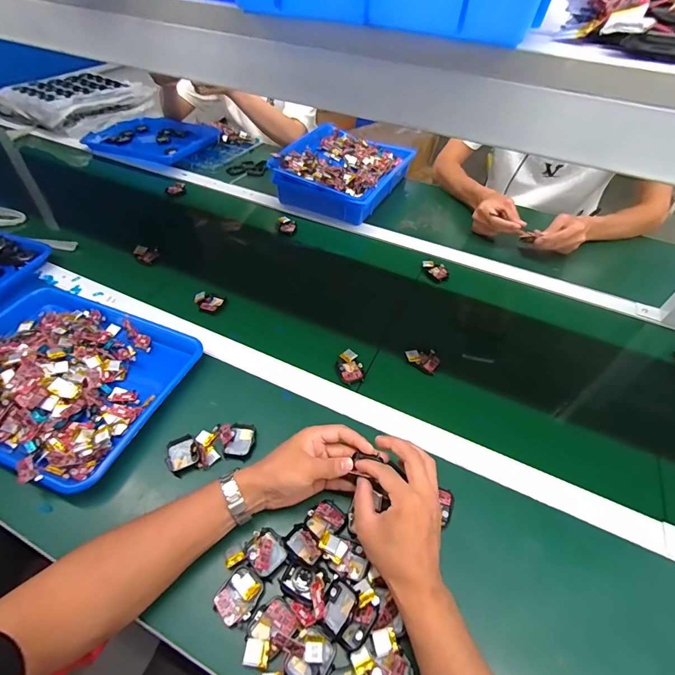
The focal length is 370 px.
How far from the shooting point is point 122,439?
450 mm

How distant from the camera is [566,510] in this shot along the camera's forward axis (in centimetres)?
45.0

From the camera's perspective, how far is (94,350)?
0.548 meters

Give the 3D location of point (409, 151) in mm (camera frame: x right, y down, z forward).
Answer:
(187, -479, 959)

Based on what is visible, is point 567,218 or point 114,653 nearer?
point 567,218

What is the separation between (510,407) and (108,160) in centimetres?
118.7

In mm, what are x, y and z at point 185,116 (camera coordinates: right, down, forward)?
(-465, -675, 1136)

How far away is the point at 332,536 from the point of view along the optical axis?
0.400 metres

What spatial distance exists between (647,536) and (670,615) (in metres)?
0.080

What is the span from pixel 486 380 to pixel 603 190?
2.031ft

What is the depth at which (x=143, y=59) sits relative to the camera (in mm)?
348

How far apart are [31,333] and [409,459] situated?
0.561m

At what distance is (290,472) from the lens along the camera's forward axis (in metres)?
0.397

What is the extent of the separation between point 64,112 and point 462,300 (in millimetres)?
1286

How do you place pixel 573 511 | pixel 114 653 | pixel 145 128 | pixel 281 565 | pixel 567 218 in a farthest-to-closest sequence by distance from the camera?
pixel 145 128 → pixel 114 653 → pixel 567 218 → pixel 573 511 → pixel 281 565

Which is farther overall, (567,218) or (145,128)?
(145,128)

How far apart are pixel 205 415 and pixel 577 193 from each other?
3.190ft

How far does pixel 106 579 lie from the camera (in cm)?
33.0

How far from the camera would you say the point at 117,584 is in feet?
1.089

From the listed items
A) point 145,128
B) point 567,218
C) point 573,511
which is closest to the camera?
point 573,511

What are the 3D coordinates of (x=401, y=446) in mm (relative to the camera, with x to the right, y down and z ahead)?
(68, 116, 396)

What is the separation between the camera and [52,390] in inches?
19.23

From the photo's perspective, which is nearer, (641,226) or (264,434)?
(264,434)
